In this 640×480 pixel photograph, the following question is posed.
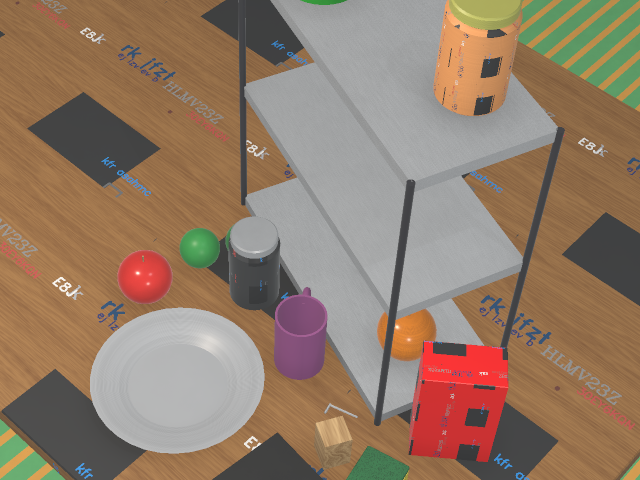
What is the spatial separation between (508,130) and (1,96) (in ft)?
3.165

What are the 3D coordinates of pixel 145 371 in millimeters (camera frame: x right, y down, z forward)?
(-230, 173, 1664)

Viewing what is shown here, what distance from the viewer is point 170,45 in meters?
2.080

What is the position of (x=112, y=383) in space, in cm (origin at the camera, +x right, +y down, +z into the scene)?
(-26.9, 18.6, 164.2)

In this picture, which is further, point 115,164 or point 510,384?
point 115,164

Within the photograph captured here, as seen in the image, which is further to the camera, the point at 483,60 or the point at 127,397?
the point at 127,397

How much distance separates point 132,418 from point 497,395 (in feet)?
1.534

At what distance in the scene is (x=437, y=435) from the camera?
156.2cm

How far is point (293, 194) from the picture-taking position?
73.12 inches

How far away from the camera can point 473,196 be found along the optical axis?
1570 mm

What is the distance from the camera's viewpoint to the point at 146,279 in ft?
5.547

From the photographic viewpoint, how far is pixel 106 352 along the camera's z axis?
1.664 metres

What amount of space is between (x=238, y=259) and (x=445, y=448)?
362mm

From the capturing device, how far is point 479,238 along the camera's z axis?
1526mm

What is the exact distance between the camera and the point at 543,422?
1643 mm

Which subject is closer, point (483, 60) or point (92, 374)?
point (483, 60)

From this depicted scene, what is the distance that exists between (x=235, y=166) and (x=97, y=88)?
0.277 m
